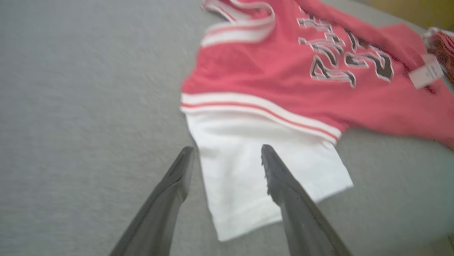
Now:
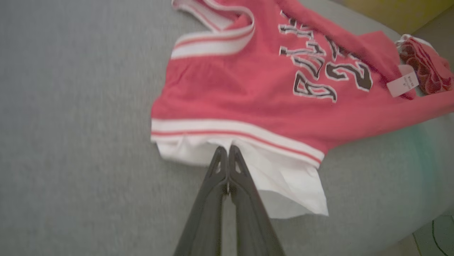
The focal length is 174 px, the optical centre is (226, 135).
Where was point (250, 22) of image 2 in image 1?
[269, 14]
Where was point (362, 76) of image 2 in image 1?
[383, 66]
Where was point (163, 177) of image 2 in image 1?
[193, 145]
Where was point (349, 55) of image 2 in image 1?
[369, 46]
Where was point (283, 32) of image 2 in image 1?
[302, 26]
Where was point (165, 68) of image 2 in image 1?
[195, 54]
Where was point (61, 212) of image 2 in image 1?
[109, 166]
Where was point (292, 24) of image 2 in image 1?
[310, 18]
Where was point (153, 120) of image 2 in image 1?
[183, 94]
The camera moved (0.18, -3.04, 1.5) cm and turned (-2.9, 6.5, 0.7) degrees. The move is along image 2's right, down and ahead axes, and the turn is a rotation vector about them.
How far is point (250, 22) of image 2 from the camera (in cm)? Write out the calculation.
Same point in image 1: (269, 14)
Lens distortion: small
Without the rotation = (269, 14) rotated by (2.9, -6.5, -0.7) degrees = (248, 3)
Shift in y = 3 - 22 = -19 px
Pixels from centre = 3 - 135 = -132 px
Depth = (focal length * move down - pixels from centre * move ahead) / shift = (174 * (-3.04) - (-132) * 1.5) / (-19) = (-528.96 - (-198)) / (-19) = -330.96 / (-19) = 17.4 cm
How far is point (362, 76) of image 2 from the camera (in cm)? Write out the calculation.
Same point in image 1: (383, 66)
Lens distortion: too large to triangulate
Estimated depth ≈ 23.4 cm
